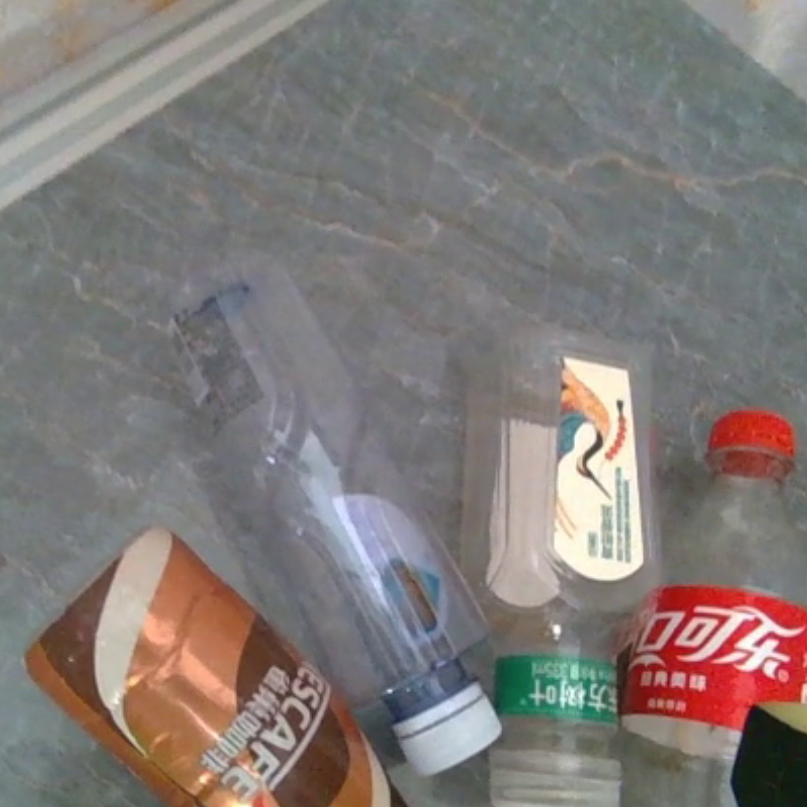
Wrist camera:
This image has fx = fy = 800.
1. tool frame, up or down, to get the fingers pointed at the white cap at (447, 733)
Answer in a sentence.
The gripper should go down.
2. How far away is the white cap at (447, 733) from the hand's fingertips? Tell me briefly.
Approximately 16 cm.
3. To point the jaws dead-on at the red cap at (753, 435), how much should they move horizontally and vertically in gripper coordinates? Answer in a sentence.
Move the gripper 16 cm right and 5 cm down.
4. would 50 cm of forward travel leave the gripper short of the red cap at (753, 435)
No
